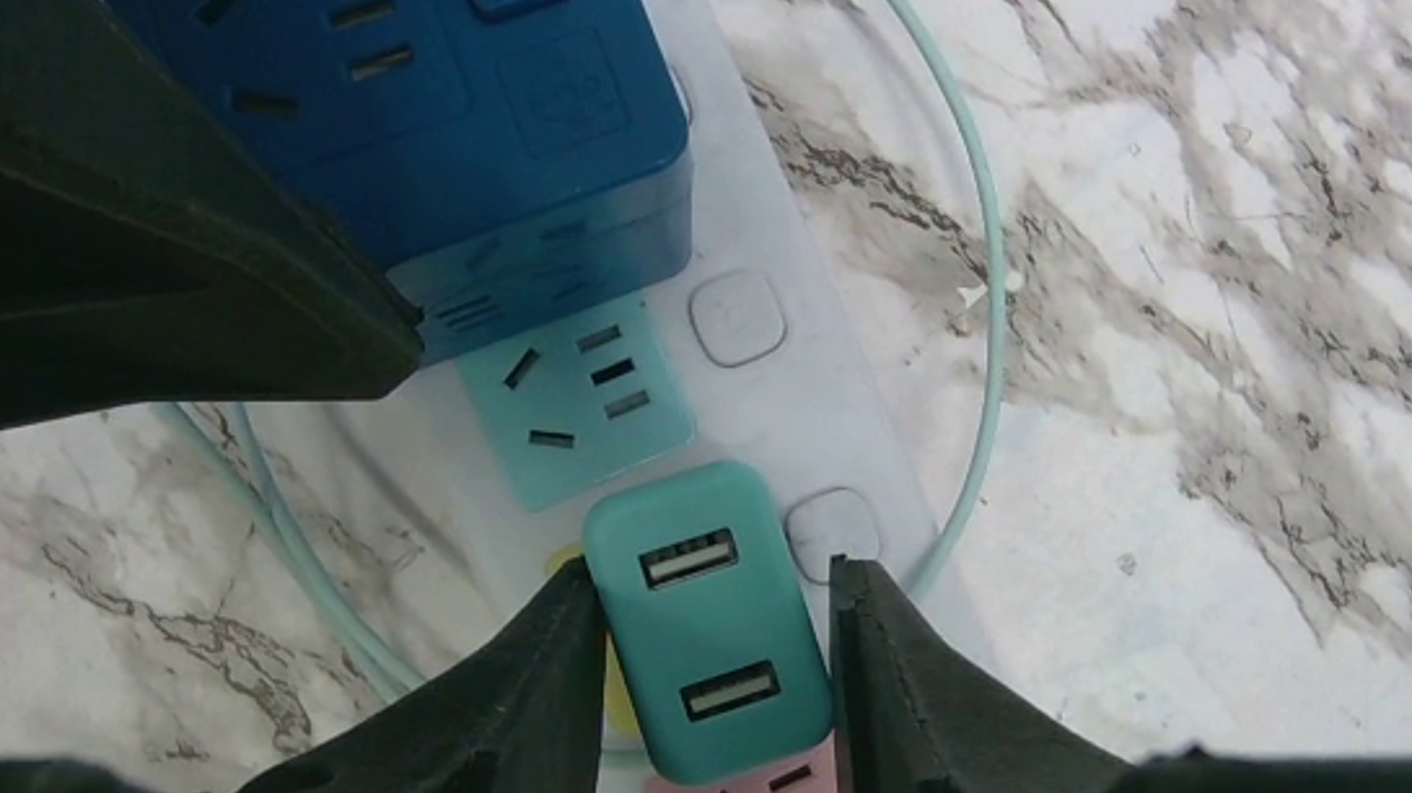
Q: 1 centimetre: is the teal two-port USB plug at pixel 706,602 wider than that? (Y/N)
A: Y
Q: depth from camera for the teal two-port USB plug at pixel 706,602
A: 0.13 metres
